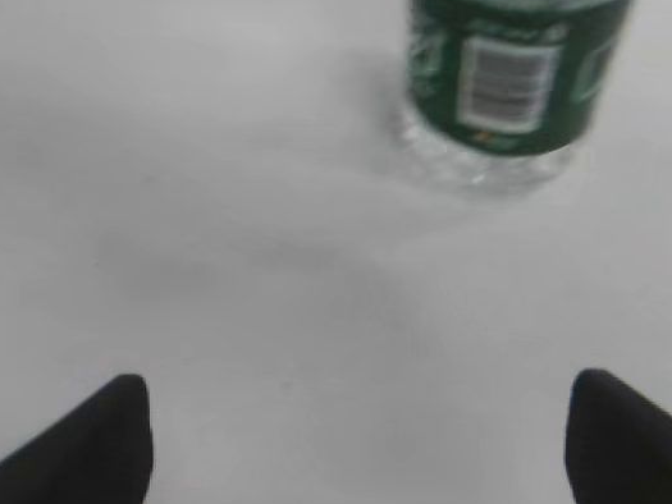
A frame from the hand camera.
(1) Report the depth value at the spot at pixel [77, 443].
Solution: The camera is 93 mm from the spot at pixel [77, 443].
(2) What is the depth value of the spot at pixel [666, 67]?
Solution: It's roughly 249 mm from the lens.
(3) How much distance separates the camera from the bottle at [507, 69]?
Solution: Estimated at 189 mm.
